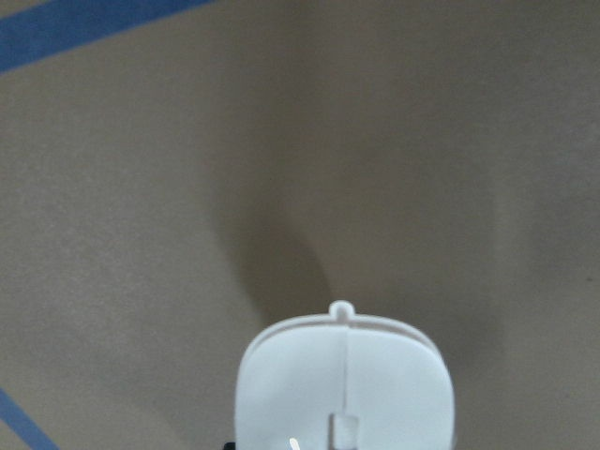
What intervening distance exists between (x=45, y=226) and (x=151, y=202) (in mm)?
36

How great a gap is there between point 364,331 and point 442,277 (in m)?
0.04

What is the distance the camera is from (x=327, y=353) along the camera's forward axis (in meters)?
0.13

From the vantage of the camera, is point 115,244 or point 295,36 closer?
point 295,36

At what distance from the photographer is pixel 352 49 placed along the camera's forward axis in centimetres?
12.2

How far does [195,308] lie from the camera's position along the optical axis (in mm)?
161

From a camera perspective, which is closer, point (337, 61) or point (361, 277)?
point (337, 61)

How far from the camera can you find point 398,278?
0.15m

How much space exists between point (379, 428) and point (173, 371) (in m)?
0.09

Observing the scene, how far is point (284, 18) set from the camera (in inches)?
4.66

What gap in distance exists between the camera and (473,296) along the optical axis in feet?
0.50

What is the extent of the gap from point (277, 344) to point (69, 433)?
0.13 metres

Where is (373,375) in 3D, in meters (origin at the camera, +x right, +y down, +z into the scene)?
(0.022, 0.043, 0.127)

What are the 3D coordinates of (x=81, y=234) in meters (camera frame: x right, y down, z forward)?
(-0.072, 0.003, 0.144)

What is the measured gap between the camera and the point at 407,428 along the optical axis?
13.1 centimetres

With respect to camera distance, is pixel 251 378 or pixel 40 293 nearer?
pixel 251 378

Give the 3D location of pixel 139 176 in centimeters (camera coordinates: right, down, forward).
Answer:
(-5.0, -1.6, 13.6)

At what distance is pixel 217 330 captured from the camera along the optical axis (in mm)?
166

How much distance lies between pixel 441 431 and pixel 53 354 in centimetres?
14.3

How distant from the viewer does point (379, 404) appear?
12.9cm

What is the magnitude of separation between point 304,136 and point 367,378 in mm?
74
